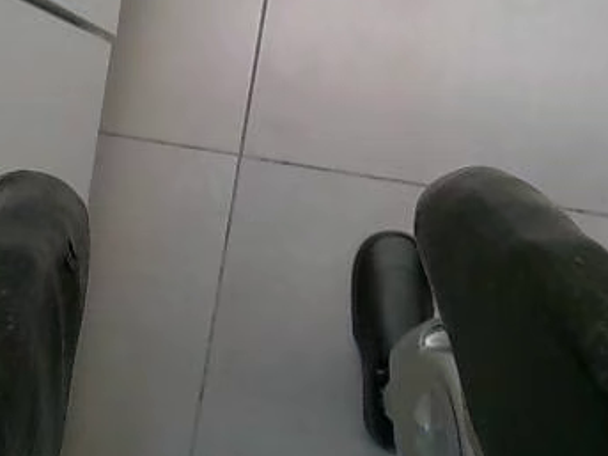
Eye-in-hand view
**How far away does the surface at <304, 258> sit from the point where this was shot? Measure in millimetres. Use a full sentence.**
Relative to the camera, the surface at <304, 258> sits at a depth of 672 mm.

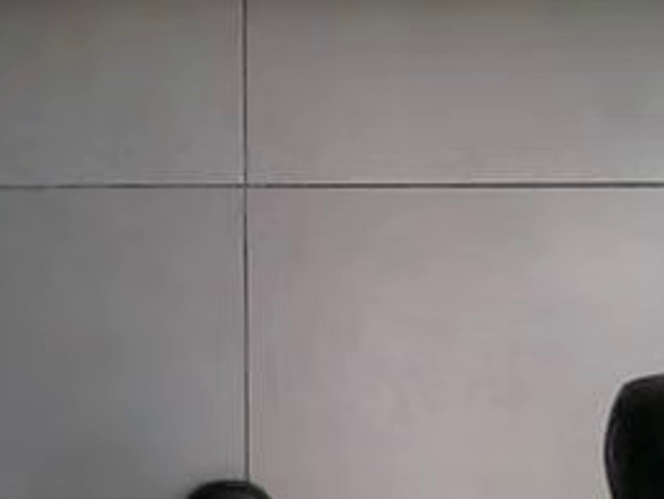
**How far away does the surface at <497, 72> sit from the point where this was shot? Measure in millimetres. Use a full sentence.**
Relative to the camera, the surface at <497, 72> sits at a depth of 624 mm.

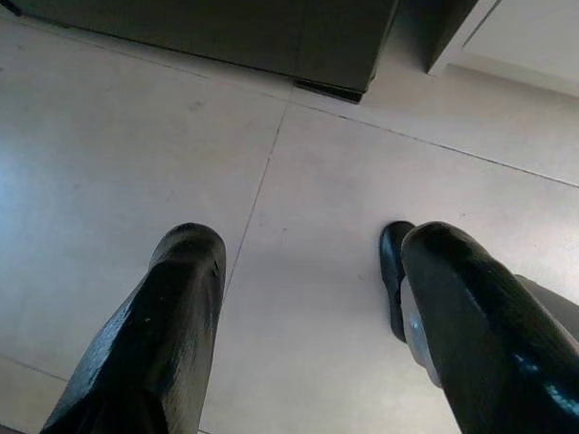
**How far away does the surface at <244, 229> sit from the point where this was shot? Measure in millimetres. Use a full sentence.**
Relative to the camera, the surface at <244, 229> sits at a depth of 638 mm.

